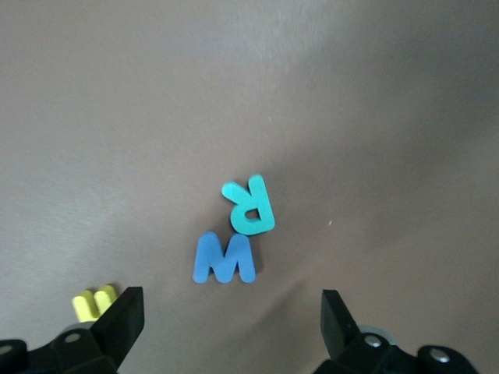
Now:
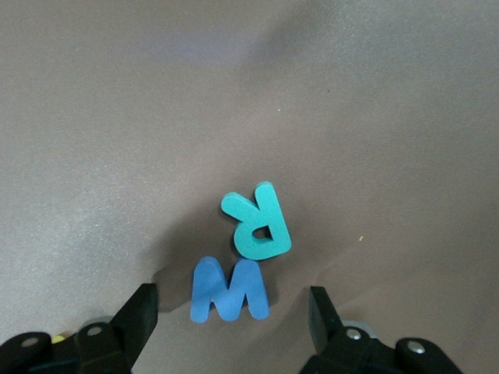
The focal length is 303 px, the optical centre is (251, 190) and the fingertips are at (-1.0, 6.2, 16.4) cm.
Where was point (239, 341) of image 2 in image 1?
[231, 301]
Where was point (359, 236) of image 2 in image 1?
[329, 221]
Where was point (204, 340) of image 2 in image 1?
[203, 299]
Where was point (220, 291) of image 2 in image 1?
[217, 259]
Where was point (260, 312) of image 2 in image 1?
[248, 277]
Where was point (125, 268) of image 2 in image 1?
[143, 237]
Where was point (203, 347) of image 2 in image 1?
[201, 304]
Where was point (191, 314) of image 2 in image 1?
[193, 276]
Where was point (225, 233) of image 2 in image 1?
[224, 212]
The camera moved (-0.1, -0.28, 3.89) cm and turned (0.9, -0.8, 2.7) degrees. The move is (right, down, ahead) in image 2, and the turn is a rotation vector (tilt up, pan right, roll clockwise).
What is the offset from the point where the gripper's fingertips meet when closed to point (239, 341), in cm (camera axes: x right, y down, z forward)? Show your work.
In image 1: (231, 301)
Lens distortion: small
Without the rotation = (231, 301) rotated by (-0.9, 0.8, -2.7) degrees = (241, 307)
Shift in y = 307 - 341 = -34 px
Pixels from centre = 307 - 190 = 117 px
Depth = (focal length * move down - pixels from centre * move ahead) / shift = (303 * (-0.28) - 117 * 3.89) / (-34) = (-84.84 - 455.13) / (-34) = -539.97 / (-34) = 15.9 cm
Right of the camera = (x - centre x) * depth / focal length = (239 - 251) * 15.9 / 303 = -0.6 cm
Down from the camera = (y - centre y) * depth / focal length = (341 - 190) * 15.9 / 303 = 7.9 cm
From the fingertips = (right, down, depth) - fingertips = (-0.6, 7.9, 15.9) - (-1.0, 6.2, 16.4) = (0.4, 1.7, -0.5) cm
Between the fingers? maybe
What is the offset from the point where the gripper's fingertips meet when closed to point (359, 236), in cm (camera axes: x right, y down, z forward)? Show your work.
In image 1: (329, 221)
Lens distortion: small
Without the rotation = (329, 221) rotated by (-0.9, 0.8, -2.7) degrees = (335, 222)
Shift in x = 335 - 359 = -24 px
Pixels from centre = 335 - 251 = 84 px
Depth = (focal length * move right - pixels from centre * move ahead) / shift = (303 * (-0.1) - 84 * 3.89) / (-24) = (-30.3 - 326.76) / (-24) = -357.06 / (-24) = 14.9 cm
Right of the camera = (x - centre x) * depth / focal length = (359 - 251) * 14.9 / 303 = 5.3 cm
Down from the camera = (y - centre y) * depth / focal length = (236 - 190) * 14.9 / 303 = 2.3 cm
From the fingertips = (right, down, depth) - fingertips = (5.3, 2.3, 14.9) - (-1.0, 6.2, 16.4) = (6.3, -3.9, -1.5) cm
Between the fingers? no
